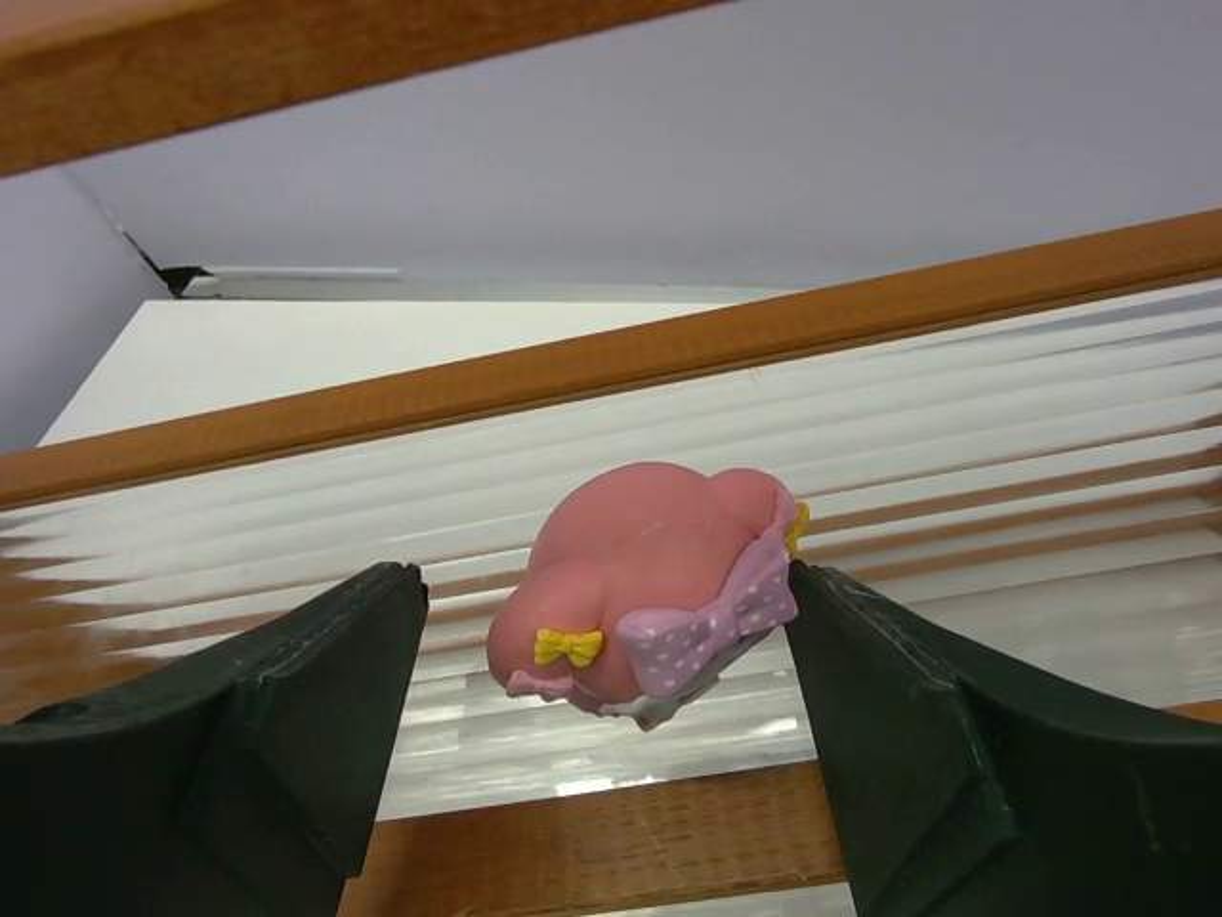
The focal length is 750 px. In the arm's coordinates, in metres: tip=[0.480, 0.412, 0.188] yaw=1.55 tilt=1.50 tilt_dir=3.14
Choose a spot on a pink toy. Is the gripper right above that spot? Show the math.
Pink toy: pixel (655, 581)
Spot straight below the gripper: (592, 550)
Error right in the image ≈ 0.016 m
Error up in the image ≈ -0.023 m
Image right, in the arm's axes = (cos(yaw), sin(yaw)) = (cos(1.55), sin(1.55)) = (0.021, 1.000)
Image up, in the arm's axes = (-sin(yaw), cos(yaw)) = (-1.000, 0.021)
Move = error right × image right + error up × image up = 0.016 × (0.021, 1.000) + (-0.023) × (-1.000, 0.021) = (0.023, 0.016) m
Goal = tip + move = (0.480, 0.412) + (0.023, 0.016) = (0.503, 0.428) m
Length of the move = √(0.023² + 0.016²) = 0.028 m
Lined up (within 0.02 m)? 0.028 ≥ 0.02, so no
